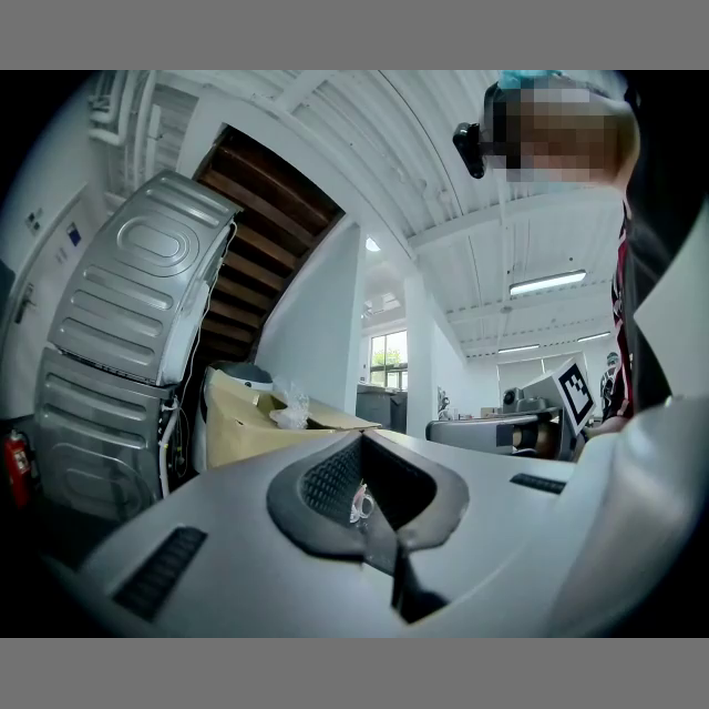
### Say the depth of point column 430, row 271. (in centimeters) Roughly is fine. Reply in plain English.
212 cm.

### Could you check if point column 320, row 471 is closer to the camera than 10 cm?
Yes

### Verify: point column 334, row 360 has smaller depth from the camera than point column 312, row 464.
No

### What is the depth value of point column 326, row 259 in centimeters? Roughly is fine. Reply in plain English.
Maybe 160 cm.

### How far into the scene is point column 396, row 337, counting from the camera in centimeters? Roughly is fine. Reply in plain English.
Maybe 334 cm.

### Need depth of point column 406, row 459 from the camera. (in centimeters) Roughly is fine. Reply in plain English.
I'd say 7 cm.

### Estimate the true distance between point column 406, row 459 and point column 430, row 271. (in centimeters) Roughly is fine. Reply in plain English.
About 258 cm, straight-line.

